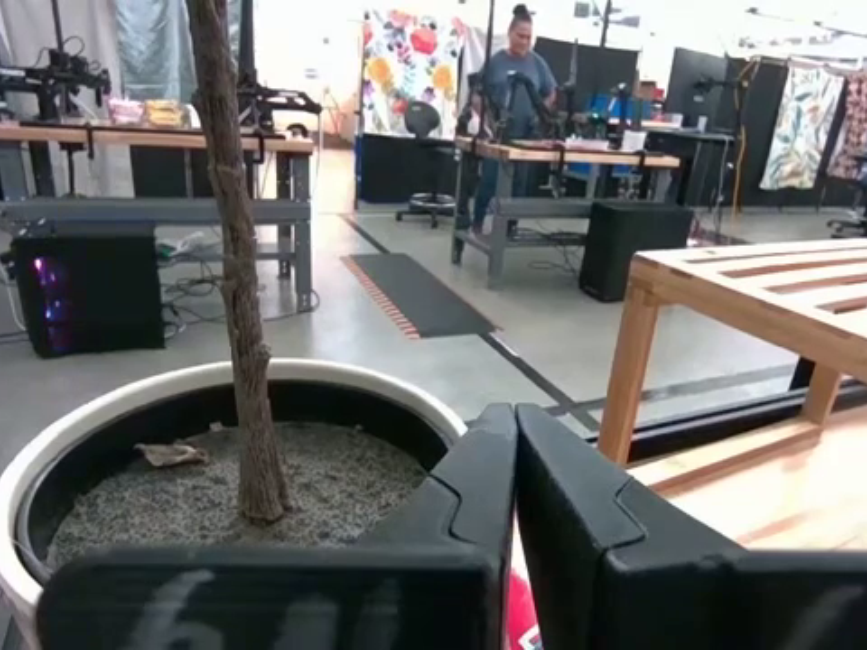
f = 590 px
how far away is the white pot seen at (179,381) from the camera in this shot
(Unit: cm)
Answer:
around 29.9 cm
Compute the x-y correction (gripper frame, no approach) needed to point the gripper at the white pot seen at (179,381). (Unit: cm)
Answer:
15.8 cm to the left, 7.2 cm down
